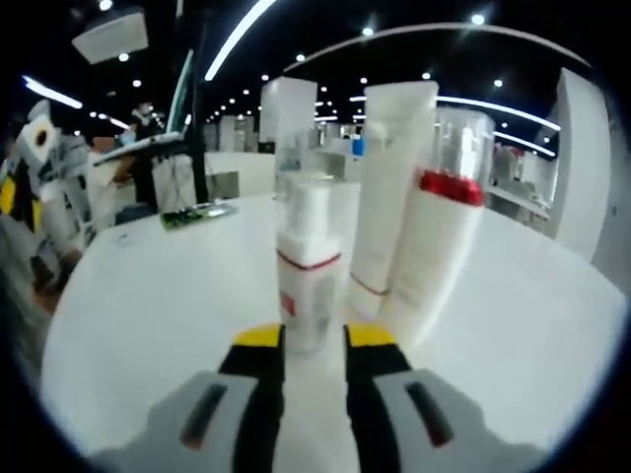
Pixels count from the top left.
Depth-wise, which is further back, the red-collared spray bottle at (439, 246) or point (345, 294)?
Point (345, 294) is more distant.
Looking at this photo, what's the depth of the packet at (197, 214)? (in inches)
Roughly 14.6 inches from the viewpoint.
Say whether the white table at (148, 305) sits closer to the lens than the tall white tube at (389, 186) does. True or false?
False.
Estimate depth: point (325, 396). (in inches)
It's about 3.9 inches away.
